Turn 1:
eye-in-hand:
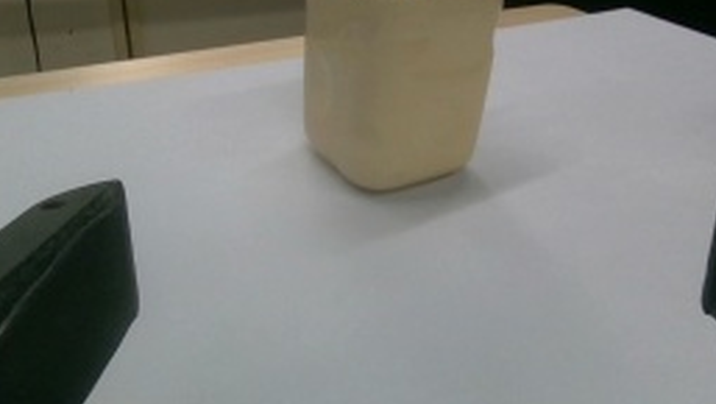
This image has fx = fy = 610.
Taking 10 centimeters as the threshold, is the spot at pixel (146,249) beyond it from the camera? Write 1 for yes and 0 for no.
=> 1
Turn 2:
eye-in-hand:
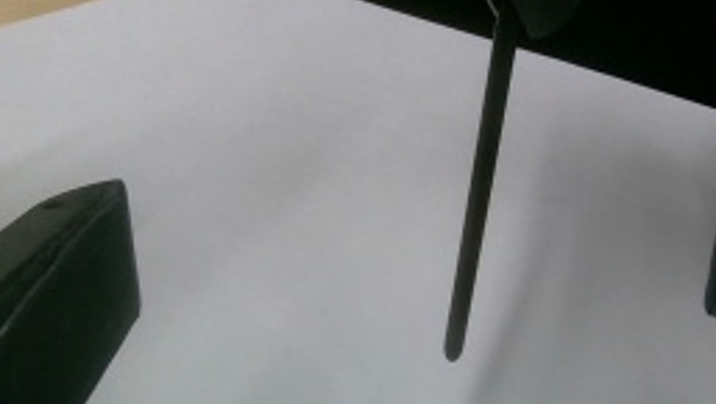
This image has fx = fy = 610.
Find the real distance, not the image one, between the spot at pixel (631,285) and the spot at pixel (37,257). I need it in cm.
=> 28.4 centimeters
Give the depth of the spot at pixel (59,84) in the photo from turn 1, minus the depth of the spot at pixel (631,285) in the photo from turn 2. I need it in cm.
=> 17.0 centimeters
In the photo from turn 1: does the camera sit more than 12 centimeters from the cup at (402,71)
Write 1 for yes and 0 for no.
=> 1
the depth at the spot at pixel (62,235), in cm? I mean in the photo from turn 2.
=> 7.2 centimeters
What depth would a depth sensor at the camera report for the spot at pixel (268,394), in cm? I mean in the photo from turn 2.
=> 21.6 centimeters
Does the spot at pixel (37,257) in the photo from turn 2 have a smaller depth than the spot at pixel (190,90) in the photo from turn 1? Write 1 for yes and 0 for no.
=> 1
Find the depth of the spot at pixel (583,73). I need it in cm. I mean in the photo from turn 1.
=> 49.6 centimeters
